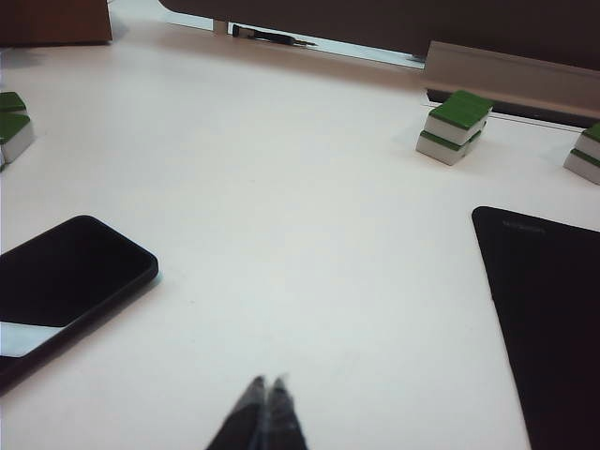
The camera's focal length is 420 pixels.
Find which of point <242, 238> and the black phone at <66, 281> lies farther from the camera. Point <242, 238>.
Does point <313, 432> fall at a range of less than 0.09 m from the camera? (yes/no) No.
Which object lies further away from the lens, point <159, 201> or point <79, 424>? Point <159, 201>.
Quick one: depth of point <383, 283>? About 0.295 m.
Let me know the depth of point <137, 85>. About 0.489 m.
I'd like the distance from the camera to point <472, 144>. About 0.473 m.
